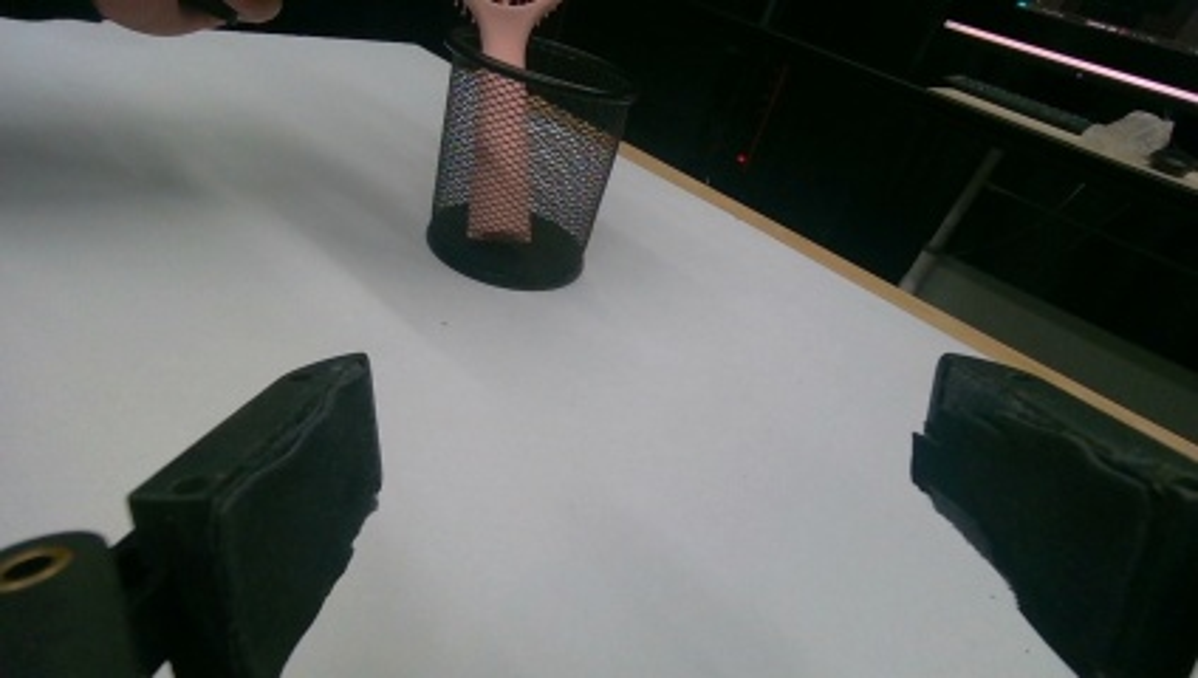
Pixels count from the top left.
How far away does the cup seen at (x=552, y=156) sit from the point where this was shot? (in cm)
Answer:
26.3 centimeters
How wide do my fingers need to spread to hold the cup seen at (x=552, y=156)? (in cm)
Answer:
7.9 centimeters
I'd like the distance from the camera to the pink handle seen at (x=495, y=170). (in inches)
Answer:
10.5 inches
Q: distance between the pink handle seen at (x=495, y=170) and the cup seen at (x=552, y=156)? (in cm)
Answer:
2.6 centimeters
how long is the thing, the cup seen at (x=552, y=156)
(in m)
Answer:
0.124 meters
